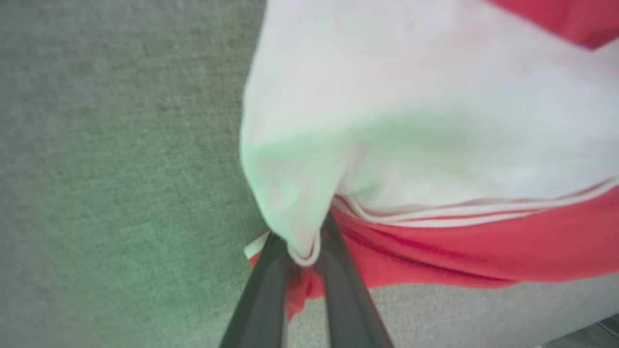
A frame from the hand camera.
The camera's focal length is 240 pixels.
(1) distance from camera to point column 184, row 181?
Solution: about 0.070 meters
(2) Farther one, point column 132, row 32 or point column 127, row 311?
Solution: point column 127, row 311
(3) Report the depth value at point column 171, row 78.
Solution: about 0.060 meters
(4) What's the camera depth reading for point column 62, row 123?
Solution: about 0.061 meters
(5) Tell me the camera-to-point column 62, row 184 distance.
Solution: about 0.067 meters
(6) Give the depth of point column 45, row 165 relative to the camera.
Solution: about 0.064 meters
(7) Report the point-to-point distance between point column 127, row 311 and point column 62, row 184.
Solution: about 0.053 meters
